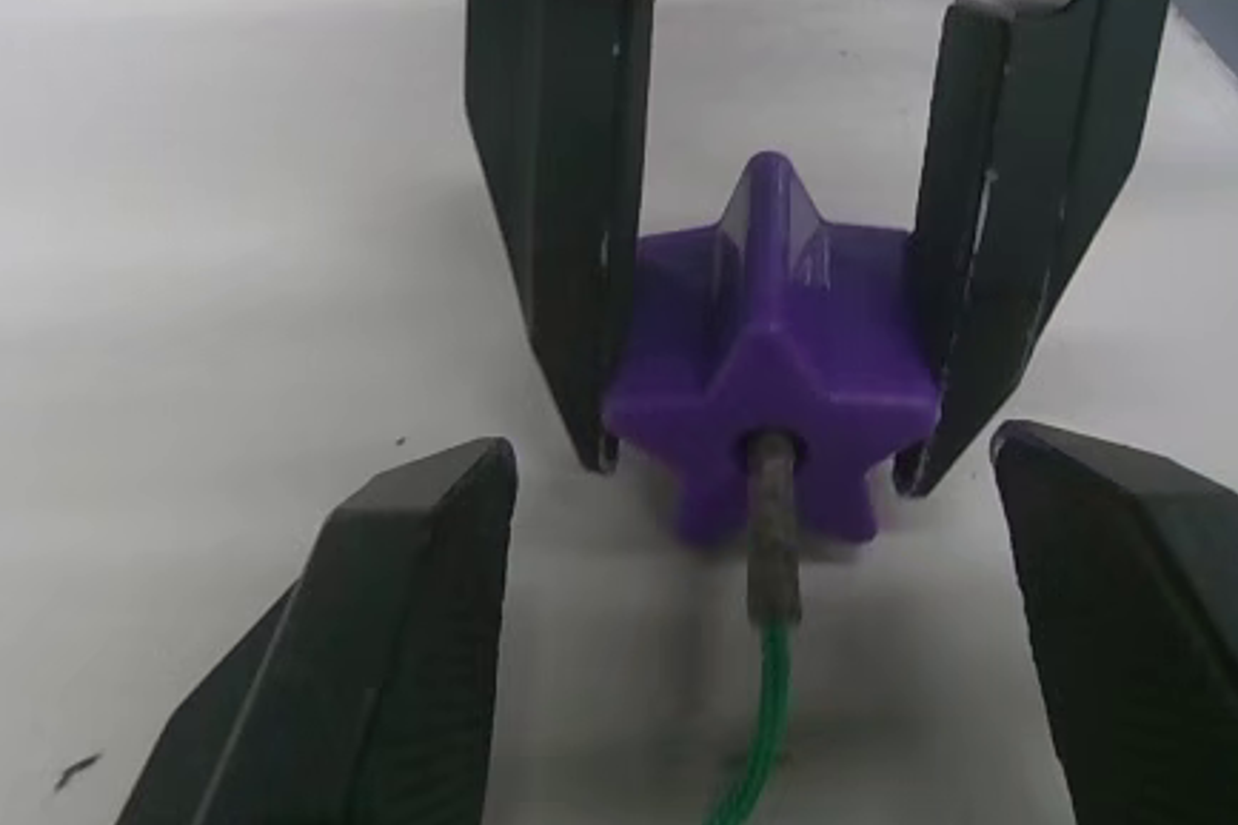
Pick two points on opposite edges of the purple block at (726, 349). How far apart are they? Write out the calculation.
Real size ≈ 2.8 cm
Endpoints: (624, 351), (915, 346)
Size in pixels = √((915 − 624)² + (351 − 346)²) = 291 px
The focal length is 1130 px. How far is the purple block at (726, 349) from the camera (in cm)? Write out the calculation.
Distance = focal length × real size / size in pixels = 1130 × 2.8 / 291 = 10.9 cm
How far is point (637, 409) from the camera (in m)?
0.108
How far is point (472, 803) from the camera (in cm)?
7.5
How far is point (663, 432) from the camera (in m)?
0.109
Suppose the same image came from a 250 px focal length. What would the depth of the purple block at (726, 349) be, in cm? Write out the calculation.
Distance = focal length × real size / size in pixels = 250 × 2.8 / 291 = 2.4 cm
